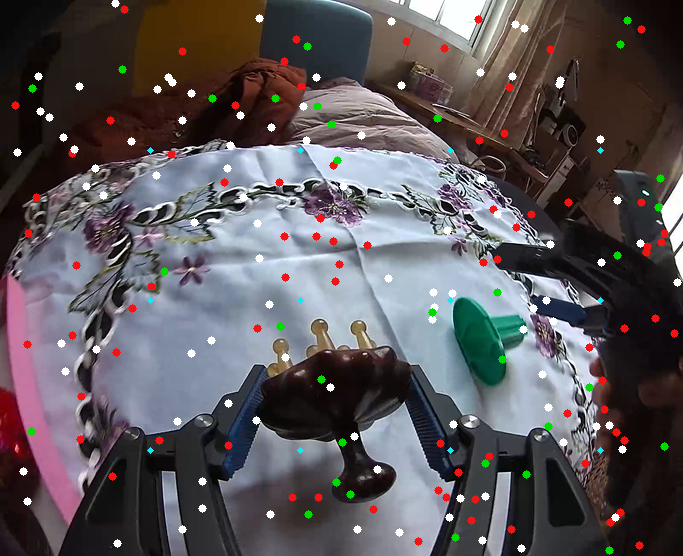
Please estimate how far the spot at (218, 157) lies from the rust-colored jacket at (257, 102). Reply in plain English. A string stretched from the spot at (218, 157) to the rust-colored jacket at (257, 102) would measure 25.8 centimetres.
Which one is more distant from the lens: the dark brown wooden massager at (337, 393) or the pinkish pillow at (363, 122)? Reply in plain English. Between the dark brown wooden massager at (337, 393) and the pinkish pillow at (363, 122), the greater distance from the camera belongs to the pinkish pillow.
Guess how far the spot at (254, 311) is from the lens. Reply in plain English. In camera coordinates, the spot at (254, 311) has a depth of 16.8 centimetres.
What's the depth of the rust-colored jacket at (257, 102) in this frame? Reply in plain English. The camera is separated from the rust-colored jacket at (257, 102) by 40.1 centimetres.
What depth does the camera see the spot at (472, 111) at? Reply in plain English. Seen from the camera, the spot at (472, 111) lies at a depth of 108.3 centimetres.
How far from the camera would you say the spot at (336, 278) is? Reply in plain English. Relative to the camera, the spot at (336, 278) sits at a depth of 20.3 centimetres.
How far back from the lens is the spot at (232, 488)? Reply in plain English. By my estimate, the spot at (232, 488) is 10.4 centimetres from the camera.
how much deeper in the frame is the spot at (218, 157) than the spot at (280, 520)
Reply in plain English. The range offset of the spot at (218, 157) beyond the spot at (280, 520) is 16.4 centimetres.
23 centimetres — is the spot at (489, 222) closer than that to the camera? No.
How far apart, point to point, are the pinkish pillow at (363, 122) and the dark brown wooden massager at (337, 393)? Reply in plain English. distance from the pinkish pillow at (363, 122) to the dark brown wooden massager at (337, 393) is roughly 54.6 centimetres
